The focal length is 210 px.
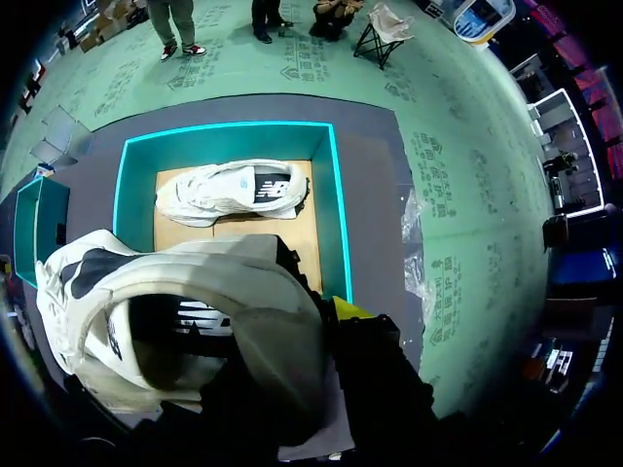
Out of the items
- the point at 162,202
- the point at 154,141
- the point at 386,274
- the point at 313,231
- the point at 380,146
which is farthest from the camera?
the point at 380,146

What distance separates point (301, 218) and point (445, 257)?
61.35 inches

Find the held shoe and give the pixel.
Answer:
(184,312)

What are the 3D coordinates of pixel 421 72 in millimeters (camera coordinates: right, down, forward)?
(1357, -1962, 1877)

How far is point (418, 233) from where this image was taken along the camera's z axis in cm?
142.7

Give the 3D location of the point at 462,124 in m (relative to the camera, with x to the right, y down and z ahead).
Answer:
(1.848, -1.259, 1.889)

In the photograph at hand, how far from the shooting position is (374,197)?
0.471m

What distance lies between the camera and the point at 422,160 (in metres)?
1.561

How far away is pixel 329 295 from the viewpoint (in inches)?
14.23

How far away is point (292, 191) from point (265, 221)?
0.398ft

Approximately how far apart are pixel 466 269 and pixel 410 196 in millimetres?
949

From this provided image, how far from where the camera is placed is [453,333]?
1407 mm

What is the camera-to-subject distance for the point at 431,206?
150.4cm

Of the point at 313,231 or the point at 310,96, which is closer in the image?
the point at 313,231

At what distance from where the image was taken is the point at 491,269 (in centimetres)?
164.1

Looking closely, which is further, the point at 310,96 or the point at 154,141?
the point at 310,96

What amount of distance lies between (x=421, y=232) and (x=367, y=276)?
47.62 inches

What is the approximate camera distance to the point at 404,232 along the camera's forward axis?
55.02 inches
